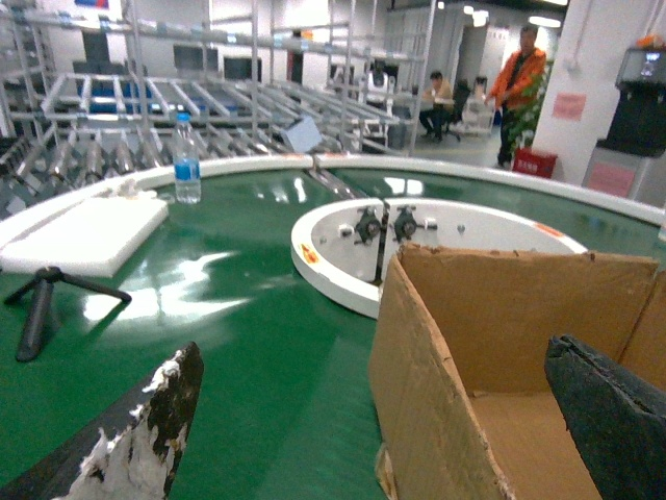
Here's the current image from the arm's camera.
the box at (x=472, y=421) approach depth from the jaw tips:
7.2 cm
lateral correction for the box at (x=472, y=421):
right
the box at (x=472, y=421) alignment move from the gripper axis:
right 6.0 cm, down 11.6 cm
